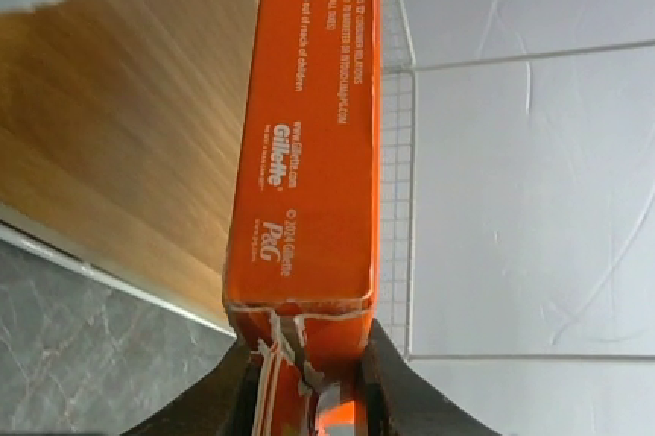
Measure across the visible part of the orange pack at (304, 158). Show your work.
Real span ≈ 2.3 cm
Endpoints: (241, 158), (379, 160)
Span in the image = √((379 - 241)² + (160 - 158)²) = 138 px
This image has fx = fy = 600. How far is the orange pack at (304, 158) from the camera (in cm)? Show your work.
Distance from the camera = focal length · real span / span in the image = 600 · 2.3 / 138 = 10.0 cm
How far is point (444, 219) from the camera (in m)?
0.574
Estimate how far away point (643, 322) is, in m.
0.575
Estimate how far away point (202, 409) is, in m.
0.088
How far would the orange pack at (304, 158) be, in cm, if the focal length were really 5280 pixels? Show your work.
Distance from the camera = focal length · real span / span in the image = 5280 · 2.3 / 138 = 88.0 cm
